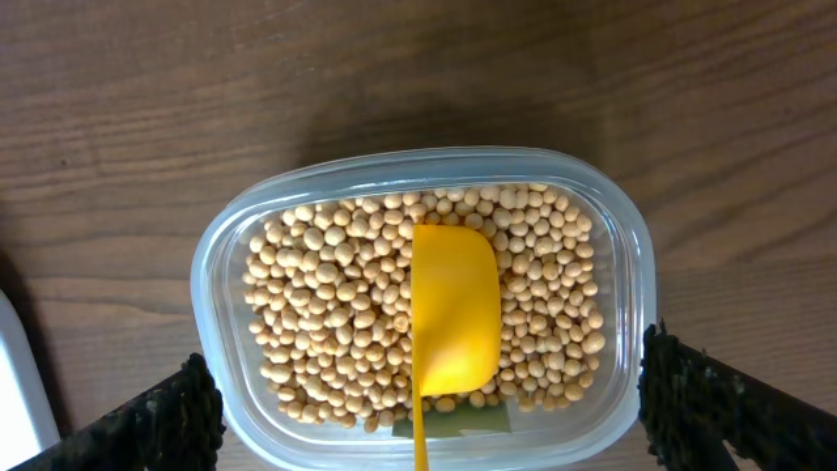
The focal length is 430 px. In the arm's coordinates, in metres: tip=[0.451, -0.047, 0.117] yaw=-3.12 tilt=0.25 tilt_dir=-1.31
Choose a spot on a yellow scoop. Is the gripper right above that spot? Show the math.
Yellow scoop: at (458, 322)
Spot straight below the gripper: (423, 305)
Error right in the image ≈ 0.012 m
Error up in the image ≈ -0.005 m
Image right, in the arm's axes = (cos(yaw), sin(yaw)) = (cos(-3.12), sin(-3.12)) = (-1.000, -0.022)
Image up, in the arm's axes = (-sin(yaw), cos(yaw)) = (0.022, -1.000)
Move = error right × image right + error up × image up = 0.012 × (-1.000, -0.022) + (-0.005) × (0.022, -1.000) = (-0.012, 0.005) m
New position = tip + move = (0.451, -0.047) + (-0.012, 0.005) = (0.439, -0.042) m
Distance to move = √((-0.012)² + 0.005²) = 0.013 m
Lined up (within 0.02 m)? 0.013 < 0.02, so yes
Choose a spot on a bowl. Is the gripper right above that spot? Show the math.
Bowl: at (559, 437)
Spot straight below the gripper: (423, 305)
Error right in the image ≈ 0.052 m
Error up in the image ≈ -0.054 m
Image right, in the arm's axes = (cos(yaw), sin(yaw)) = (cos(-3.12), sin(-3.12)) = (-1.000, -0.022)
Image up, in the arm's axes = (-sin(yaw), cos(yaw)) = (0.022, -1.000)
Move = error right × image right + error up × image up = 0.052 × (-1.000, -0.022) + (-0.054) × (0.022, -1.000) = (-0.053, 0.053) m
New position = tip + move = (0.451, -0.047) + (-0.053, 0.053) = (0.398, 0.006) m
Distance to move = √((-0.053)² + 0.053²) = 0.075 m
Lined up (within 0.02 m)? 0.075 ≥ 0.02, so no
